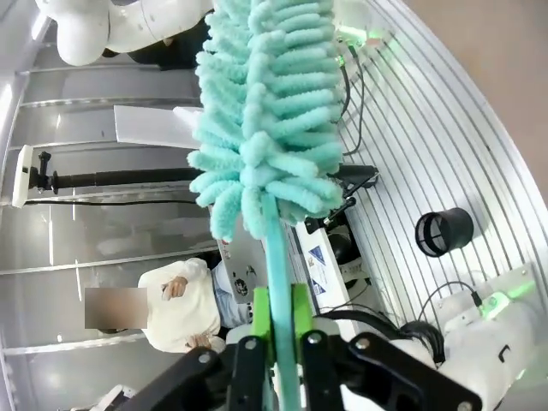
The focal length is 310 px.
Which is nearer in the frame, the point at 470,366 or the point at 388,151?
the point at 470,366

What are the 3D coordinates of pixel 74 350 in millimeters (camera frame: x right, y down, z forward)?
(-1589, 1115, 2053)

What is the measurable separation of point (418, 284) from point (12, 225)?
3034mm

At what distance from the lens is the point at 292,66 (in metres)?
0.142

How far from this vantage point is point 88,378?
2.024m

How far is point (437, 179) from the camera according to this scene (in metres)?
0.473

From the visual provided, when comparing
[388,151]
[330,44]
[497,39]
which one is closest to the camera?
[330,44]

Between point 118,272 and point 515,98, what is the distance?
2.630 meters

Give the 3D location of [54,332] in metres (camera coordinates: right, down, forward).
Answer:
(-1.776, 0.976, 2.033)

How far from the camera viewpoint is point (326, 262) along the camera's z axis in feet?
2.211

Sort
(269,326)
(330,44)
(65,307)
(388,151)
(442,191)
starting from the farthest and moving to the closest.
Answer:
(65,307), (388,151), (442,191), (330,44), (269,326)

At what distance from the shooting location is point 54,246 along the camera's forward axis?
220.8 cm

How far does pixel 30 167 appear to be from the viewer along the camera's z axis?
30.1 cm

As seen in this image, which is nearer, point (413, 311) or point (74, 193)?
point (413, 311)

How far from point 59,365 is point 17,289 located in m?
0.740

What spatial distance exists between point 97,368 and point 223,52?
271.6cm

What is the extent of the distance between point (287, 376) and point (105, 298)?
1.414 metres

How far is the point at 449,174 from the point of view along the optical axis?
1.469 ft

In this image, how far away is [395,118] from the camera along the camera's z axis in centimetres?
54.9

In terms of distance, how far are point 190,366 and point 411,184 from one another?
1.747ft

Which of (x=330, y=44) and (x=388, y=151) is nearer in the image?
(x=330, y=44)

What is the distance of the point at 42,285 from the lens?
2.096m

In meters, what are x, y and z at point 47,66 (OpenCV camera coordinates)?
(-2.512, -1.697, 2.618)
